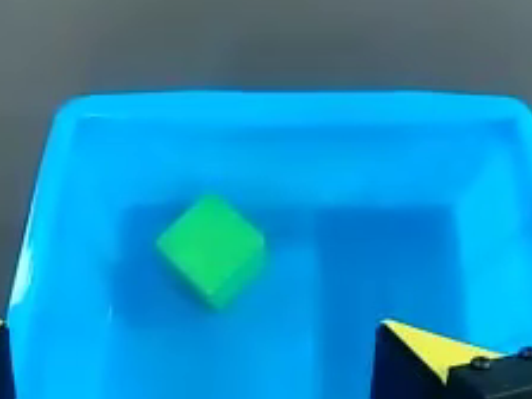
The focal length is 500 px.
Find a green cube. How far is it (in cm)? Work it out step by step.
Location: (212, 243)
Opposite edges: (186, 277), (245, 219)
Size in pixels = √((245 − 186)² + (277 − 219)²) = 83 px
Real size ≈ 3.1 cm
Depth = focal length × real size / size in pixels = 500 × 3.1 / 83 = 18.7 cm
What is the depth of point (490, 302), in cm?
16.6
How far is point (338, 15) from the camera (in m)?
0.275
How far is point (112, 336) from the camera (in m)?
0.192
